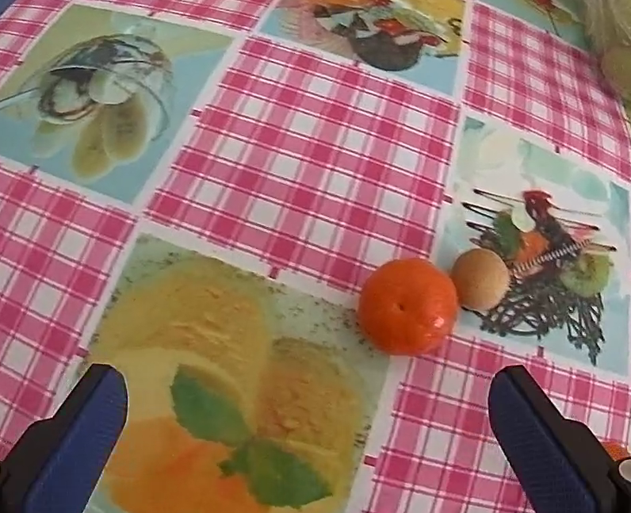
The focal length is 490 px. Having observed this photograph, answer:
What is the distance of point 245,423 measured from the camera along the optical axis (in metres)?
0.172

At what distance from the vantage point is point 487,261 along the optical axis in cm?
19.2

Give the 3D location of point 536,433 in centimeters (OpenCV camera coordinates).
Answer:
(4.5, 3.7, 8.8)

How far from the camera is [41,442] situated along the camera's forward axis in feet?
0.253

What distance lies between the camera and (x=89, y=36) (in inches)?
9.38

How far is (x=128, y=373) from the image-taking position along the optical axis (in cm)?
17.2

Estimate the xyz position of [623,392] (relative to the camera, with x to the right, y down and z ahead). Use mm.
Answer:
(150, 67, 197)

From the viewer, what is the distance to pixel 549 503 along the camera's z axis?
79mm

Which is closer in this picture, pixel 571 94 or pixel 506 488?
pixel 506 488

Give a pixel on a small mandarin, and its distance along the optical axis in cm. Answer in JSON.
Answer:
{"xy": [409, 307], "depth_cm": 17.0}

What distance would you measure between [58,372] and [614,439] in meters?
0.245

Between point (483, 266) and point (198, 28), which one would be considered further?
point (198, 28)

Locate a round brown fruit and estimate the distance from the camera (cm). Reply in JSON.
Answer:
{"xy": [480, 279], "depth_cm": 19.0}

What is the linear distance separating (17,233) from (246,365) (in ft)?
0.385

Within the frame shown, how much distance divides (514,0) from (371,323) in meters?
0.297

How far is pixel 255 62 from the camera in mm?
243

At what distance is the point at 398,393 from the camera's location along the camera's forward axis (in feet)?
0.608

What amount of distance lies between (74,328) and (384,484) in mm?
134
